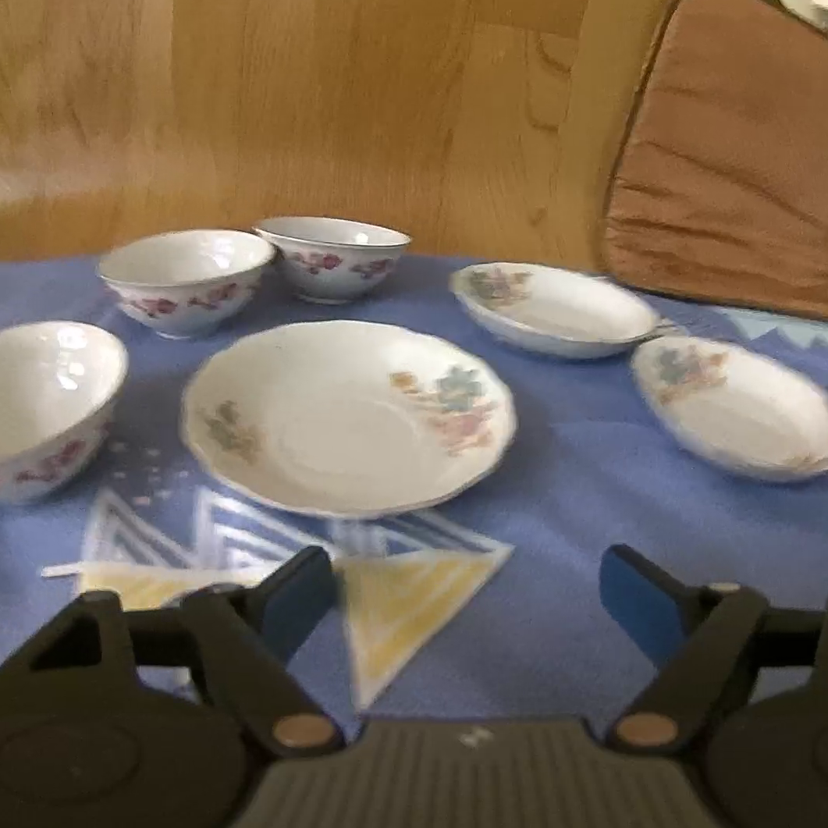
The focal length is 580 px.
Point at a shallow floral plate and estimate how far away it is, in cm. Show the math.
Pixel: (314, 418)
Edge pixels: (181, 419), (515, 419)
Span in pixels = 515 - 181 = 334 px
Physical span ≈ 11.5 cm
Depth = focal length × physical span / span in pixels = 580 × 11.5 / 334 = 20.0 cm
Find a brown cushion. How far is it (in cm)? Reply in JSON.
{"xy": [762, 161], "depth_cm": 46.8}
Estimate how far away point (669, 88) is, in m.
0.422
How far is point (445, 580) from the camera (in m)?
0.168
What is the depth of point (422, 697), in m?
0.133
